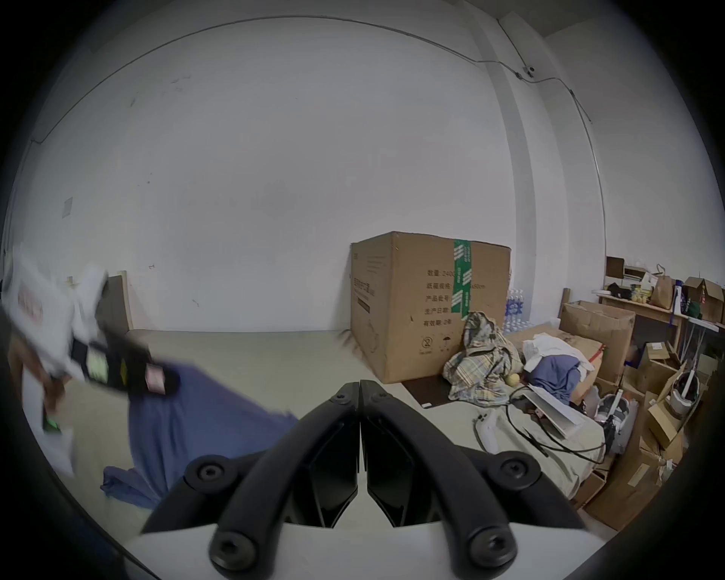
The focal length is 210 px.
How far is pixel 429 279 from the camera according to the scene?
26.04 inches

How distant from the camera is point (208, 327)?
1048 millimetres

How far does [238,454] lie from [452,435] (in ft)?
1.641

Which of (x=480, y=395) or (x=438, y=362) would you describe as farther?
(x=438, y=362)

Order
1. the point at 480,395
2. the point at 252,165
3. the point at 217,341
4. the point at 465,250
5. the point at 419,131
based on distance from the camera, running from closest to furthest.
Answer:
the point at 480,395 → the point at 465,250 → the point at 217,341 → the point at 252,165 → the point at 419,131

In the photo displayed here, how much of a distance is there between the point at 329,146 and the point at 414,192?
1.949 feet

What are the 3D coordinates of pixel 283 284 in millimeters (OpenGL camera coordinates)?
(-438, 35, -1139)

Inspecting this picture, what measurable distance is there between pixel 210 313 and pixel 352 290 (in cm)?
85.2

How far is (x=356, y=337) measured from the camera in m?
1.082

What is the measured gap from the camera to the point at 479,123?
1.291m

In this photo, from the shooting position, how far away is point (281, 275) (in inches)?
44.47

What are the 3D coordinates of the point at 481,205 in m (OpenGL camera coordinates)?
(0.903, 0.652, -1.395)

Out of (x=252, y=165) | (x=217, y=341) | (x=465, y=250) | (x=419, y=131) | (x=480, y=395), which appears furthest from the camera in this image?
(x=419, y=131)

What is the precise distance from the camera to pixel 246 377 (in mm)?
643

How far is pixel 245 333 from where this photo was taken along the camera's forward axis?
105.4 cm

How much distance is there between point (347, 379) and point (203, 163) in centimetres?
140.0

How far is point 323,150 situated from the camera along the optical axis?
1.066 meters

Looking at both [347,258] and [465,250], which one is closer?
[465,250]

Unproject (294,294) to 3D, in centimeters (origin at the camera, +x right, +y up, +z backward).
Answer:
(-38.1, -2.2, -116.3)

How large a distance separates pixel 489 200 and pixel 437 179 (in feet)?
1.698

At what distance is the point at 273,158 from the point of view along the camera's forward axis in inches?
39.55

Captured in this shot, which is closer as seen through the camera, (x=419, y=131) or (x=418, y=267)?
(x=418, y=267)

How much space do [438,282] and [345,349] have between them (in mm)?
528
